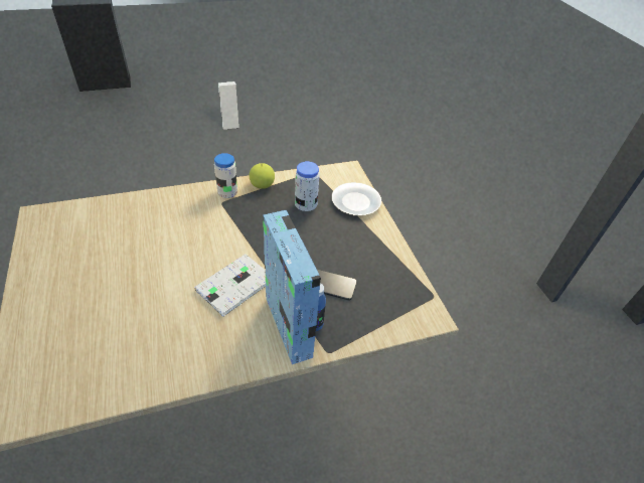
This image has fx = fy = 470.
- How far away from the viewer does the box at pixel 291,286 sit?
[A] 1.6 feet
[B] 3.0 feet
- [B] 3.0 feet
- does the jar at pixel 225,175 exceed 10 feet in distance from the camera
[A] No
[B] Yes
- [A] No
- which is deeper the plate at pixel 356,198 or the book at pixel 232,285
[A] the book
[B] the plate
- [B] the plate
